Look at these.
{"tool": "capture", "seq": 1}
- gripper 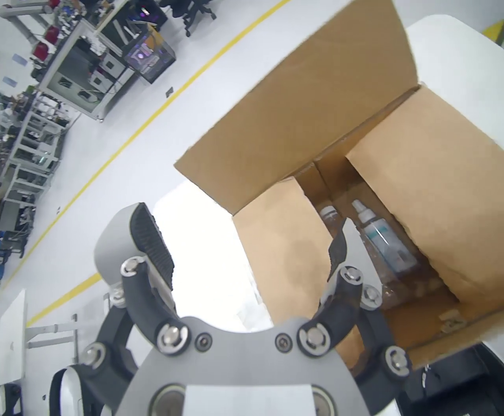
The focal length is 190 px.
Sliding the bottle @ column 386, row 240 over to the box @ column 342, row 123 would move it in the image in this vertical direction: up.
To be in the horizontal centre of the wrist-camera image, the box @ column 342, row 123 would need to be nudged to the left.
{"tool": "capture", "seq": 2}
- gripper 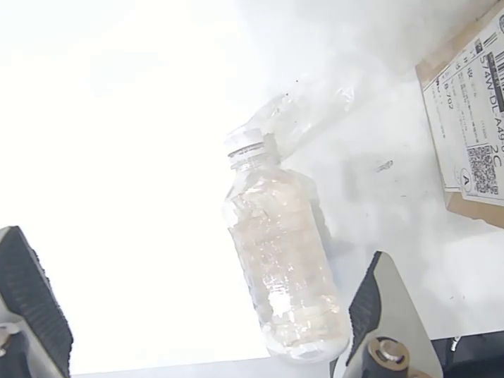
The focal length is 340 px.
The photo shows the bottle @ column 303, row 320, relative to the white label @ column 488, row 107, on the left.
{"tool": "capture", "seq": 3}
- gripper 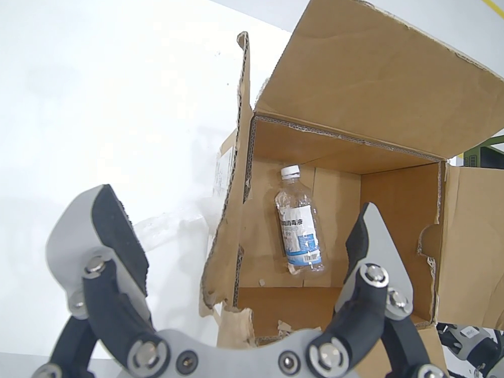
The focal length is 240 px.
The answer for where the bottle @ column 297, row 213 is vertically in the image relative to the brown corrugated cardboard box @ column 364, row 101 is down.
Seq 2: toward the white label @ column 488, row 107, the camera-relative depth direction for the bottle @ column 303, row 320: closer
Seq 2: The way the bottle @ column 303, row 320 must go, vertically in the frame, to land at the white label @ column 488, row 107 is up.
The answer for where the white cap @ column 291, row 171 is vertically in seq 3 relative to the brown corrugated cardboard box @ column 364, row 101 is down.
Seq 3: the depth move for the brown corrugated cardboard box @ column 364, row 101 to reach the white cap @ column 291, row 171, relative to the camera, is farther
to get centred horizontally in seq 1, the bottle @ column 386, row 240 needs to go left.
